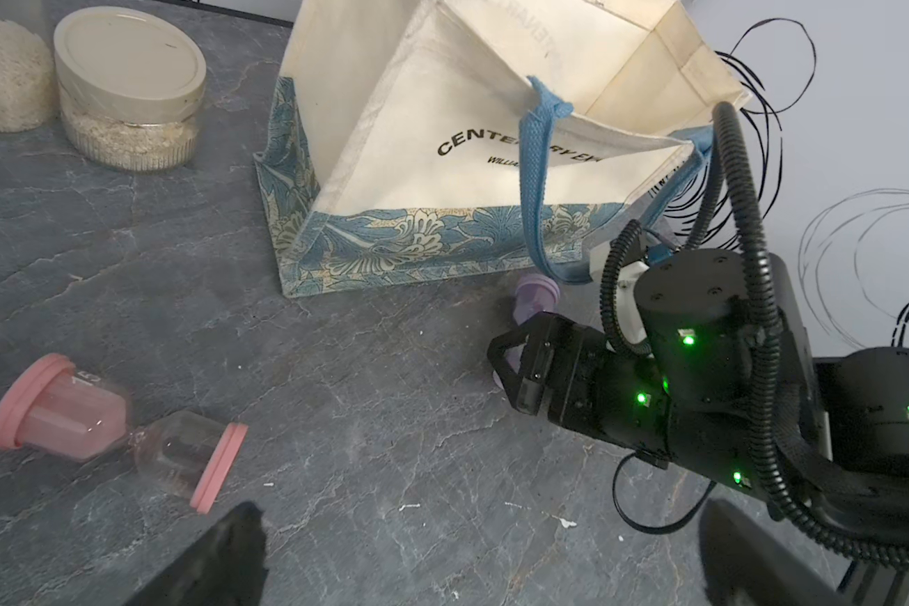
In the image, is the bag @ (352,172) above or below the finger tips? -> In the image, the bag @ (352,172) is above the finger tips.
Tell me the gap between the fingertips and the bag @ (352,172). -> 20.6 cm from the fingertips.
